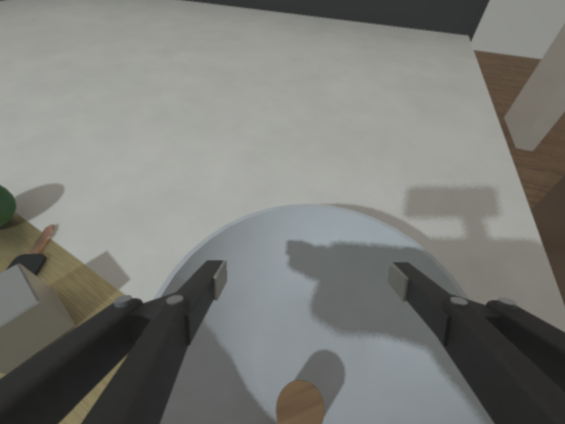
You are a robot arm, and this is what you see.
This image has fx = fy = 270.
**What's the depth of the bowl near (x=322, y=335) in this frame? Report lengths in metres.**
0.166 metres

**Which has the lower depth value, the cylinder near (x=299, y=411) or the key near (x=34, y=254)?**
the cylinder

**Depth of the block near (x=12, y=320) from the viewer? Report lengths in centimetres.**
14.5 centimetres

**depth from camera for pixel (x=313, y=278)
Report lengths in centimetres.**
19.0 centimetres

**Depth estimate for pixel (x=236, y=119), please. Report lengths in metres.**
0.352 metres

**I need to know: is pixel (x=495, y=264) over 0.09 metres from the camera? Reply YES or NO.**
YES

